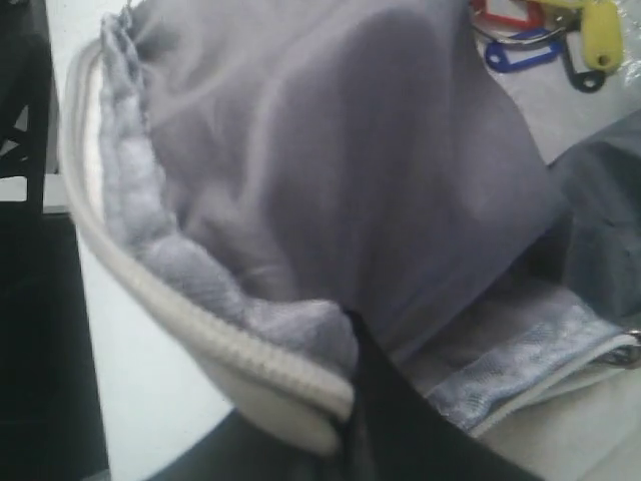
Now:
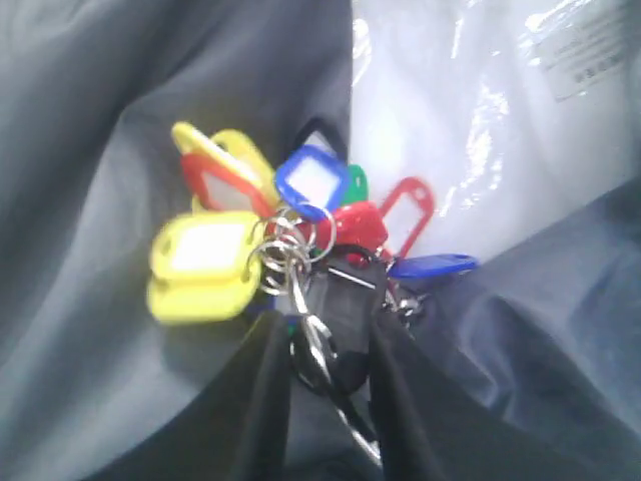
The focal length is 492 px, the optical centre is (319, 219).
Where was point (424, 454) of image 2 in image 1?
on the gripper
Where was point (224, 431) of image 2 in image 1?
on the gripper
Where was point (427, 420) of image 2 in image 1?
on the gripper
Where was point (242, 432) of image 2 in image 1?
on the gripper
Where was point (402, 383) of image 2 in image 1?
on the gripper
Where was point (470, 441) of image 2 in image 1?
on the gripper
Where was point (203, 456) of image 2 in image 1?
on the gripper
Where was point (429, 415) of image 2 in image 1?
on the gripper
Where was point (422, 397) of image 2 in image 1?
on the gripper
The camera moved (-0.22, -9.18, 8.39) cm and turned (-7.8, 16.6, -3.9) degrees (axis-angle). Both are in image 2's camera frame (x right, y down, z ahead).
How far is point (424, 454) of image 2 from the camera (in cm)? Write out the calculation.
Same point in image 1: it moves with the camera, so can't triangulate
Depth ≈ 6.0 cm
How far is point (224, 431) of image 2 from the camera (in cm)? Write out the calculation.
Same point in image 1: it moves with the camera, so can't triangulate
Depth ≈ 6.5 cm
